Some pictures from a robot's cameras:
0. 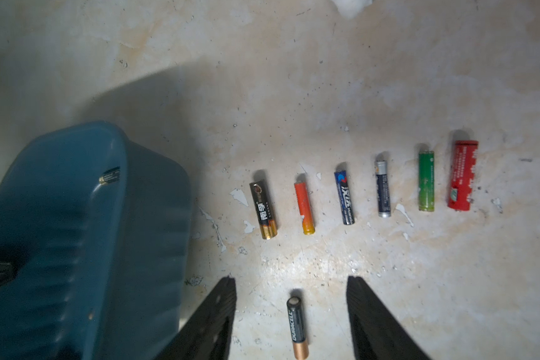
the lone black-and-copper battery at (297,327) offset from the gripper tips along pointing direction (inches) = 1.9
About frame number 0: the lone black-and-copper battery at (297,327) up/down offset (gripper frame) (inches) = down by 4.4
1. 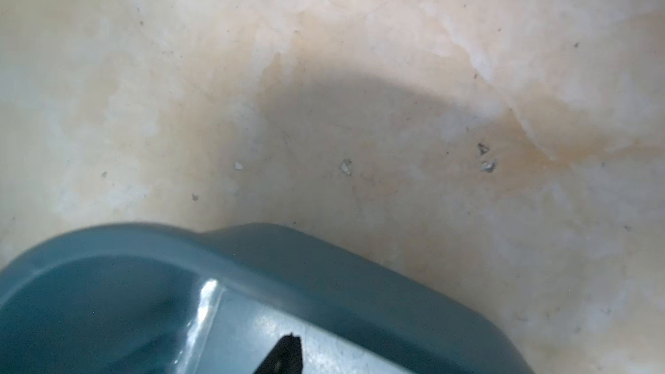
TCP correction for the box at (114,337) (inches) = left by 3.3, then up by 0.3
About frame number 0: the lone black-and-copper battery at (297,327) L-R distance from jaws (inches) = right by 0.4
